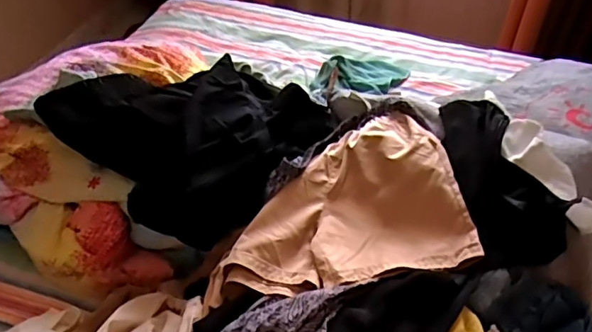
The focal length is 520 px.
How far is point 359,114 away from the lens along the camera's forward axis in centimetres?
100.0

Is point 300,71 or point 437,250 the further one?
point 300,71

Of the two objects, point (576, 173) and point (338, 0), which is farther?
point (338, 0)

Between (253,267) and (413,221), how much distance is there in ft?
0.835

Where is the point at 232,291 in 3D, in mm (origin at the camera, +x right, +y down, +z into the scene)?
(-94, 187, 773)

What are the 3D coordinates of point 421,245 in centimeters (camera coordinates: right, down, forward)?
(18.8, 11.9, 77.6)

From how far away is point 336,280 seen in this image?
29.45 inches

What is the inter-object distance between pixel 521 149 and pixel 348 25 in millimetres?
977

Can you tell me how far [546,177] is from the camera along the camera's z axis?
791 millimetres

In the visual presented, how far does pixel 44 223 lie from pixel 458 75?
110.1 cm

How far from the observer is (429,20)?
225.2cm

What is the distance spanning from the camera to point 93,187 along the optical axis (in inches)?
35.86

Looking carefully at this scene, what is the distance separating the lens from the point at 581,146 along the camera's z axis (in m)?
0.835

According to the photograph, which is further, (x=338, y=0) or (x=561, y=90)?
(x=338, y=0)

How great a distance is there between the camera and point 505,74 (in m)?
1.423

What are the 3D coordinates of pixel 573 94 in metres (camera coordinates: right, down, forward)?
(0.585, -0.151, 1.091)

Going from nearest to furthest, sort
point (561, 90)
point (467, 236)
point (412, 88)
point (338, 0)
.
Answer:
point (467, 236) < point (561, 90) < point (412, 88) < point (338, 0)

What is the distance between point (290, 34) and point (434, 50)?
44.5 centimetres

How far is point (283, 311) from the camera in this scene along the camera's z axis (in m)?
0.694

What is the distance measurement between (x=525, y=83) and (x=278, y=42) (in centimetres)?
74.8

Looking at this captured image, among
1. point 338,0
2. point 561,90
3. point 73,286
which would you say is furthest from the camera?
point 338,0

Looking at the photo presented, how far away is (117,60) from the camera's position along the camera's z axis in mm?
1155

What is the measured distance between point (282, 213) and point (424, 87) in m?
0.729
